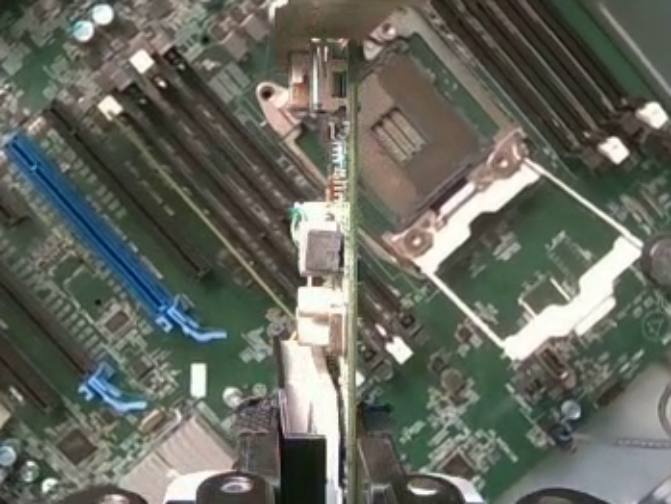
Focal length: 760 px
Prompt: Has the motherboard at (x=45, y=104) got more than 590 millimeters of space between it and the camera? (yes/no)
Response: no

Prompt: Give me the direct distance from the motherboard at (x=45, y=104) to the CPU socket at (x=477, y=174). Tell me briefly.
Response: Looks like 176 millimeters.

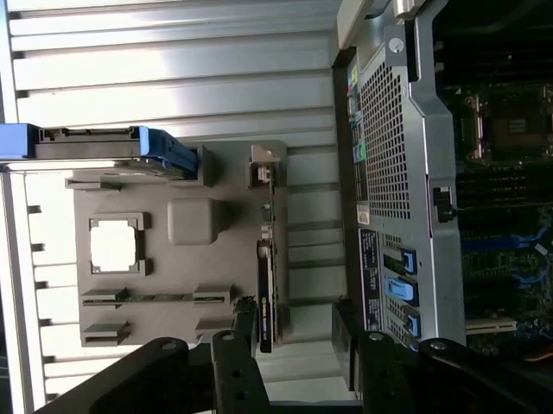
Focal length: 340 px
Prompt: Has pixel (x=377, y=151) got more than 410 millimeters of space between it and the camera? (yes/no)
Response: no

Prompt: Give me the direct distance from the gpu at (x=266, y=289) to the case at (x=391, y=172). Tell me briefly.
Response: Looks like 133 millimeters.

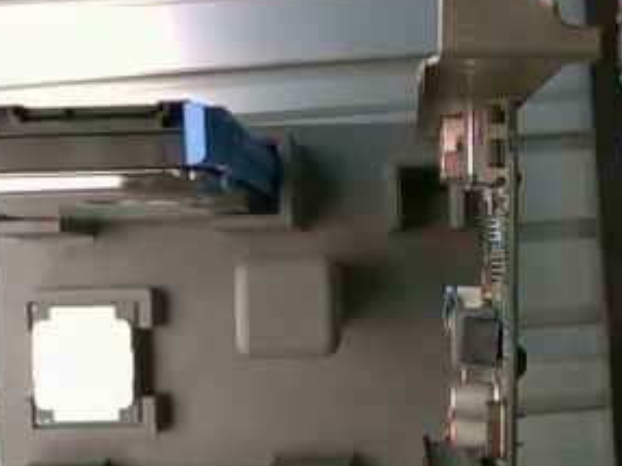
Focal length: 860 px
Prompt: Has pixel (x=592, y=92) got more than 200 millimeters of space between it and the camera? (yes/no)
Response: yes

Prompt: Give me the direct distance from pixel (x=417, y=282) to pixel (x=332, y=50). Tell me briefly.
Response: Looks like 112 millimeters.

